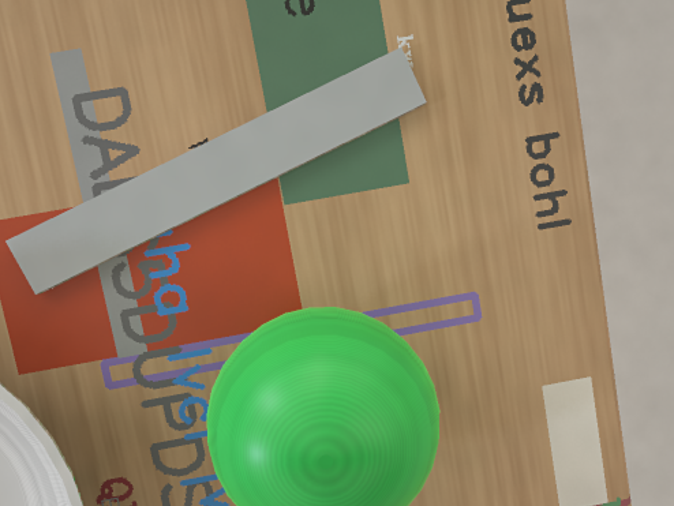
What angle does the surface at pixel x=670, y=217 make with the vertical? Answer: 90 degrees
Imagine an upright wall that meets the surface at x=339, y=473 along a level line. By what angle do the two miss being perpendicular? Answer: 10 degrees
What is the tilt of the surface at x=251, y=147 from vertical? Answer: 90 degrees
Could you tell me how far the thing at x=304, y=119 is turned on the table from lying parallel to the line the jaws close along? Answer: 24 degrees
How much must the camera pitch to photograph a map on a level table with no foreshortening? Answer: 2 degrees
